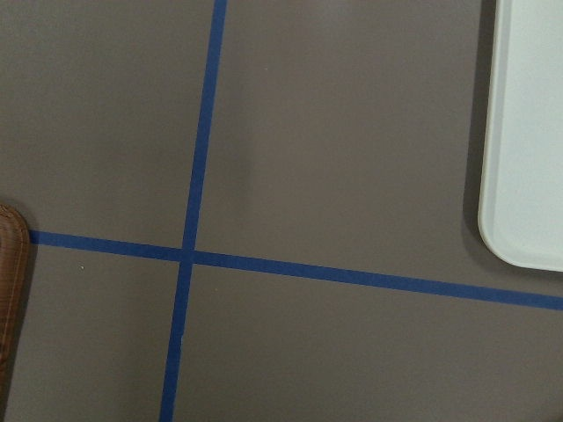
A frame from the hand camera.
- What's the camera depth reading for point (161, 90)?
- That's 32.0 cm.
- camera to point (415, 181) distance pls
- About 31.2 cm from the camera.
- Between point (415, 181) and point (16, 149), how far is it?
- Around 31.0 cm, point to point.
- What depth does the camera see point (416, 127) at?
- That's 31.4 cm.
